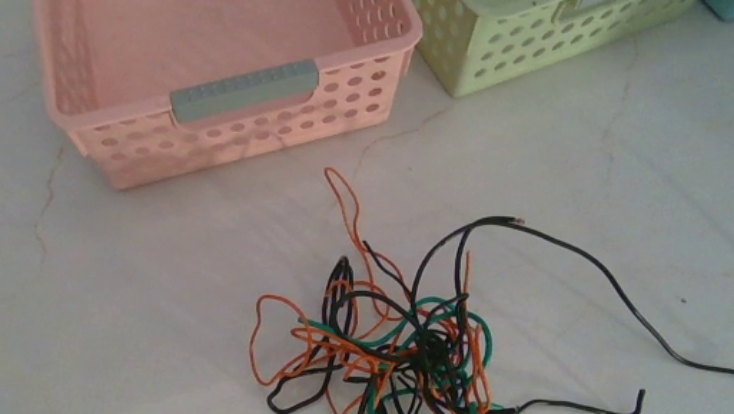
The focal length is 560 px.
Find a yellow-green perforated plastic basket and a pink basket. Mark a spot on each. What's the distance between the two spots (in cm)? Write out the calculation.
Yellow-green perforated plastic basket: at (540, 10), depth ≈ 31.8 cm
Pink basket: at (203, 46), depth ≈ 41.4 cm
Offset across the image ≈ 20.6 cm
Depth offset = 41.4 − 31.8 = 9.6 cm
Total distance = √(offset across the image² + depth offset²) = √(20.6² + 9.6²) = 22.7 cm
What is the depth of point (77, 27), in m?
0.41
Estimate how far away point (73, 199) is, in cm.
37.0
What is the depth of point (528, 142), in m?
0.37
